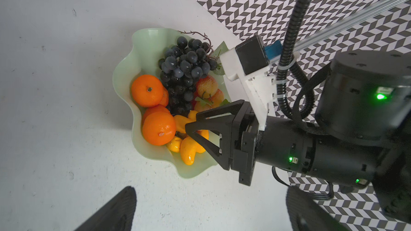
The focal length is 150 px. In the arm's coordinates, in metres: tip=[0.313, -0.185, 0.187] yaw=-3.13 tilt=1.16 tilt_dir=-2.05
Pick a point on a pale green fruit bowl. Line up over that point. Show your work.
Pale green fruit bowl: pixel (124, 70)
Where the gripper would land: (108, 187)
Offset right in the image ≈ -0.035 m, after correcting for the viewing angle (in raw pixels, the point is right of the landing spot)
Offset up in the image ≈ 0.118 m
Image right, in the arm's axes = (cos(yaw), sin(yaw)) = (cos(-3.13), sin(-3.13)) = (-1.000, -0.012)
Image up, in the arm's axes = (-sin(yaw), cos(yaw)) = (0.012, -1.000)
Move = offset right · image right + offset up · image up = -0.035 · (-1.000, -0.012) + 0.118 · (0.012, -1.000) = (0.036, -0.118) m
Goal = tip + move = (0.313, -0.185) + (0.036, -0.118) = (0.349, -0.303) m
Length of the move = √(0.036² + (-0.118)²) = 0.123 m
Lined up to begin with (within 0.02 m)? 0.123 ≥ 0.02, so no
